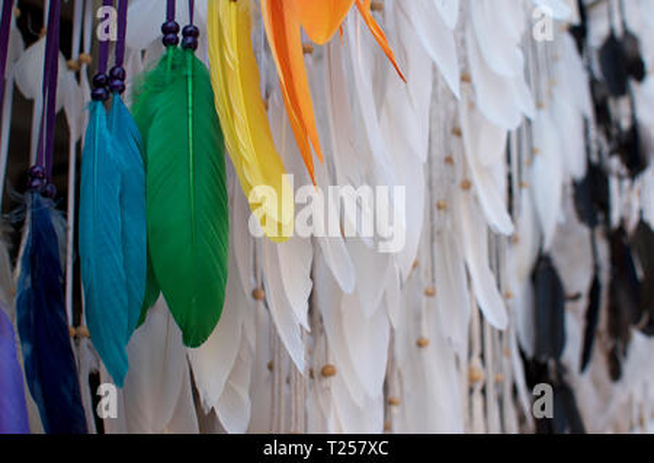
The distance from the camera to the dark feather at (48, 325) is 17.6 in.
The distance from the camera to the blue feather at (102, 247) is 17.7 in.
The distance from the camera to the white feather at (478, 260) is 25.2 in.
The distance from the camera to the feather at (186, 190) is 18.3 in.
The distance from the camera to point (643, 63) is 30.4 in.
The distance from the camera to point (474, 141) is 24.4 in.
